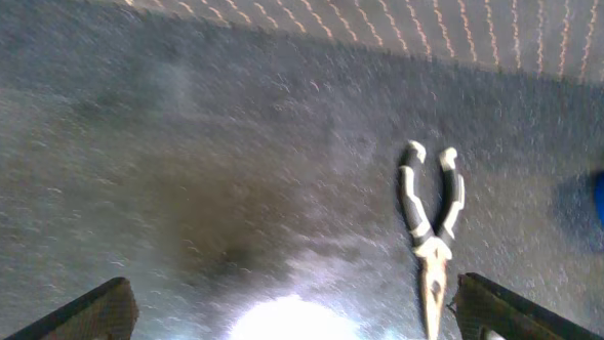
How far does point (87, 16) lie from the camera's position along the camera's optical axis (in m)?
0.284

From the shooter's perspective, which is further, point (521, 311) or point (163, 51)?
point (163, 51)

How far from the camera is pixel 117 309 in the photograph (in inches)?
3.52

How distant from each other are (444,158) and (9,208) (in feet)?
1.188

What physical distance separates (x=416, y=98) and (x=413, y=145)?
5.1 centimetres

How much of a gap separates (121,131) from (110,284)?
20.9 centimetres

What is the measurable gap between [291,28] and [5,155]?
10.17 inches

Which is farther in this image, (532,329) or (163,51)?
(163,51)

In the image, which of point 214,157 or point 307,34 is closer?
point 214,157

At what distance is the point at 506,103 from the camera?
0.358 meters

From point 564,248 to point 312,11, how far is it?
0.325 meters

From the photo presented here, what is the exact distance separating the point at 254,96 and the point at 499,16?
0.224m

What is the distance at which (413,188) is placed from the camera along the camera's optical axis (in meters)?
0.304

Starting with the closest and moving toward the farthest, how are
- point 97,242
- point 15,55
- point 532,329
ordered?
point 532,329 < point 97,242 < point 15,55

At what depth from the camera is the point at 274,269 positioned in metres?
0.261

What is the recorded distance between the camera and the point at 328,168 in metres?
0.294

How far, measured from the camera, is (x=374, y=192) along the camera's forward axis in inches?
11.71

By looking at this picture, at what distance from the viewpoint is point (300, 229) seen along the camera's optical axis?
274mm

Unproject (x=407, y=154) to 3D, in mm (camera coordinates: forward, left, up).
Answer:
(315, -99, 15)

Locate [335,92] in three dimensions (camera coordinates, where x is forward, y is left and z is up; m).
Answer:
(0.317, -0.032, 0.073)

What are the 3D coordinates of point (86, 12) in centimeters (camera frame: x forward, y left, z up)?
(28.5, 19.0, 13.9)

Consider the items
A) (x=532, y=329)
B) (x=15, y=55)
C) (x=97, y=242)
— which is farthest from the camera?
(x=15, y=55)

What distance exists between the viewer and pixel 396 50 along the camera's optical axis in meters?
0.340
